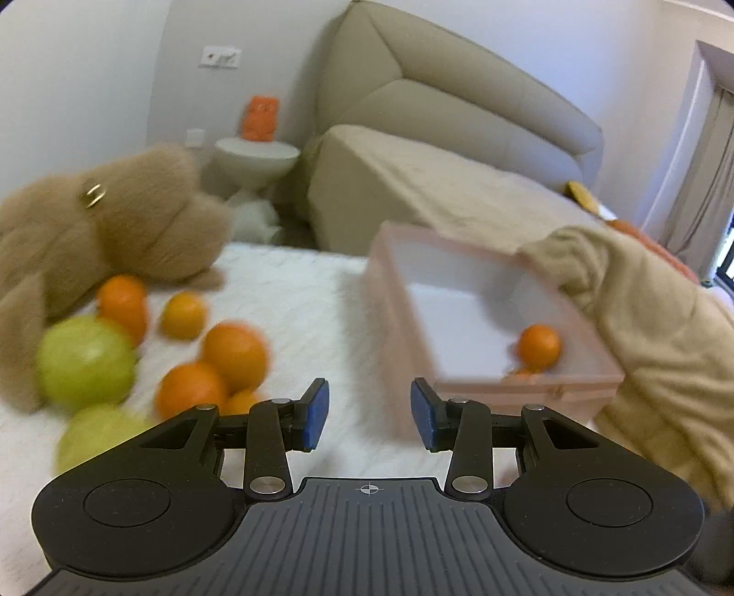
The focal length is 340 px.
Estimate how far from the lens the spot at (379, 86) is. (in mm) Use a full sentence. Seen from the camera, the spot at (379, 86) lies at a depth of 1168 millimeters.
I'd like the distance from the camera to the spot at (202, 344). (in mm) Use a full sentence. Relative to the camera, the spot at (202, 344) sits at a depth of 194 millimeters.
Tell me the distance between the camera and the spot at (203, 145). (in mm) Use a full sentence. The spot at (203, 145) sits 1288 millimeters from the camera.
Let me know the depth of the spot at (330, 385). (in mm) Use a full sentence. Looking through the camera, the spot at (330, 385) is about 242 millimeters away.
